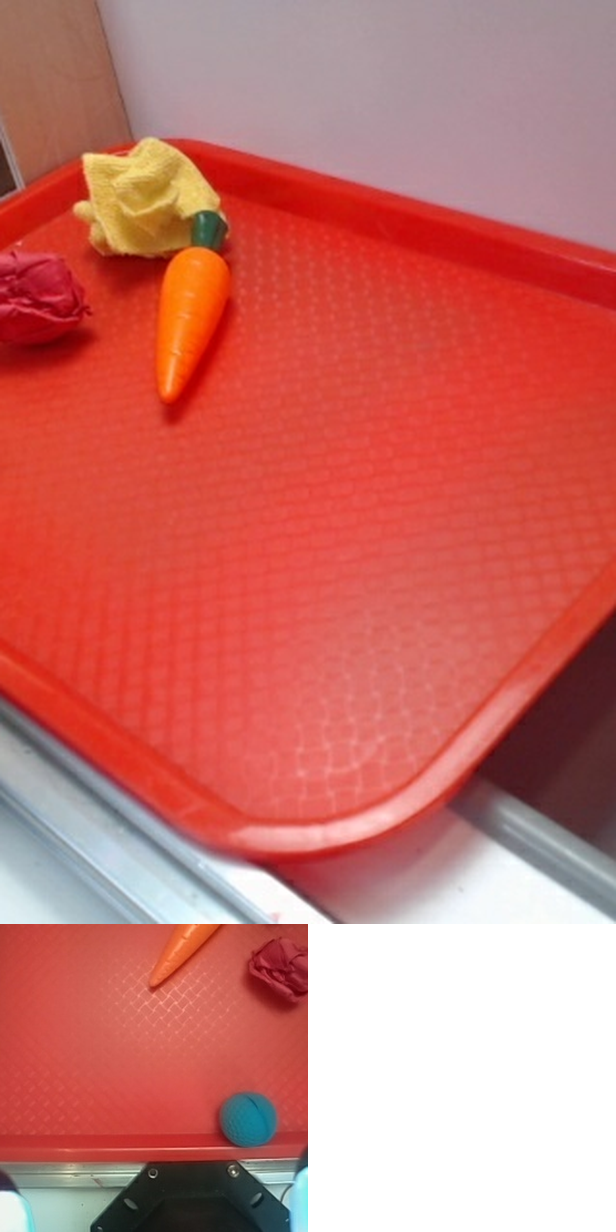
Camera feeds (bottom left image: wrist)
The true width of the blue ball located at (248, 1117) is 40 millimetres.
